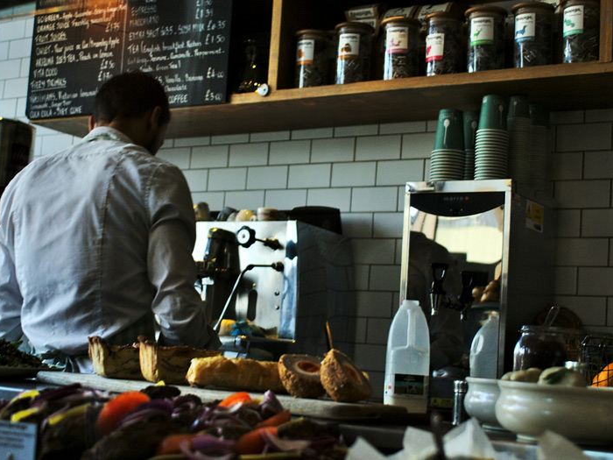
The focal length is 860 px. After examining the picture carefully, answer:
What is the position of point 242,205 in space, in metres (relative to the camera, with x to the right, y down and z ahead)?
(-0.30, -0.12, 4.07)

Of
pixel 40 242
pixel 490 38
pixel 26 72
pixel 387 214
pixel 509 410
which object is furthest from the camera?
pixel 26 72

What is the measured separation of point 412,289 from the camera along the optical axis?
3089 mm

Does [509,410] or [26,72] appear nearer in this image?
[509,410]

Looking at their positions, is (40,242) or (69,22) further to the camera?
(69,22)

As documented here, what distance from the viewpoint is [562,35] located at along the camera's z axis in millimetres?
3105

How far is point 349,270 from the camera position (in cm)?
367

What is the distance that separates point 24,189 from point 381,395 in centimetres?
190

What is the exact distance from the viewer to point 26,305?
7.09 feet

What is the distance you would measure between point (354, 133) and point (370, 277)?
646mm

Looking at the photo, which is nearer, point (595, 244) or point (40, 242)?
point (40, 242)

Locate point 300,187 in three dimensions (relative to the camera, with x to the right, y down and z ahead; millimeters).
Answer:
(-27, -195, 3922)

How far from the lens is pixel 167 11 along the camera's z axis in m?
3.89

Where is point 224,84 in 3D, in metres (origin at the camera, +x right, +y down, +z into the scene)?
(-0.34, -0.61, 3.62)

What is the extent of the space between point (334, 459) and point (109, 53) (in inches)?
137

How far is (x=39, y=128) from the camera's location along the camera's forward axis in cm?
475

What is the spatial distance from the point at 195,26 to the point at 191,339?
7.01 feet

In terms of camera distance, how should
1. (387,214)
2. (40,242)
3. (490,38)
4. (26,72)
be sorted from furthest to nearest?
(26,72) > (387,214) > (490,38) > (40,242)

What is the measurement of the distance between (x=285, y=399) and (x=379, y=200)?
2496 millimetres

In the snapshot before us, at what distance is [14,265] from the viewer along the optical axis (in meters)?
2.27

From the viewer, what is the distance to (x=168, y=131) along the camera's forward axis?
13.7ft

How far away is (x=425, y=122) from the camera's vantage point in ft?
12.1

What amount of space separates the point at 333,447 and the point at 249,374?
566mm
